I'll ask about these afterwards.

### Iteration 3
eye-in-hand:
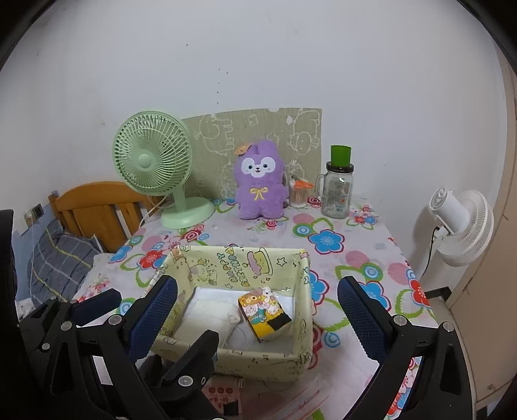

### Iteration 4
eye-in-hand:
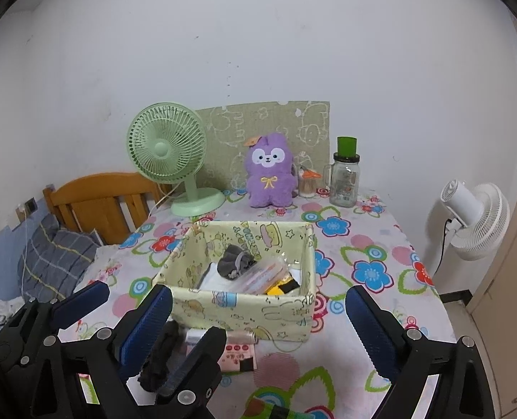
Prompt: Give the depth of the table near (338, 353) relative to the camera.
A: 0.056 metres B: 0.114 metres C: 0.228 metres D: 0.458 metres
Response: C

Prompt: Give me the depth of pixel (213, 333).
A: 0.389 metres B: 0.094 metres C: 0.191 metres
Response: B

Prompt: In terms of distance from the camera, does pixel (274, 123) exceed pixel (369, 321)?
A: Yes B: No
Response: A

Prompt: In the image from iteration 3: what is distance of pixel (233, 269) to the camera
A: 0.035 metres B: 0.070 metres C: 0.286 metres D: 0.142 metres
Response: C

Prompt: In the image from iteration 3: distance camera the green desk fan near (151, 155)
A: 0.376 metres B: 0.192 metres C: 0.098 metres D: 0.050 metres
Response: A

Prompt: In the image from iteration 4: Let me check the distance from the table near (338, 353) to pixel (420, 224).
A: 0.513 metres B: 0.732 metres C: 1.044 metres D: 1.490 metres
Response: B

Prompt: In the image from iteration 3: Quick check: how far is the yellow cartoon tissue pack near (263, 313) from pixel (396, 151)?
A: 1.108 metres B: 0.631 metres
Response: B

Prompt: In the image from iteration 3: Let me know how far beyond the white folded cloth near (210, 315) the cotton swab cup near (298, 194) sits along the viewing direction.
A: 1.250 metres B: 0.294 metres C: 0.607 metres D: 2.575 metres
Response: B

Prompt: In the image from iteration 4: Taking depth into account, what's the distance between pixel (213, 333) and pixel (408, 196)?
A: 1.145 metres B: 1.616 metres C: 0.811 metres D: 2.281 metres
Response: C

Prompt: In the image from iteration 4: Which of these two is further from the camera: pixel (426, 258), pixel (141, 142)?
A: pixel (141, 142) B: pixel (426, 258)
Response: B

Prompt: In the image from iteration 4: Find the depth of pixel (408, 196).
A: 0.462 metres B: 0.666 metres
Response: B

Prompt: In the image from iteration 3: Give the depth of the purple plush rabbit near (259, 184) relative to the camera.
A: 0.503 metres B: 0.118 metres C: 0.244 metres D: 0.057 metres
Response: A

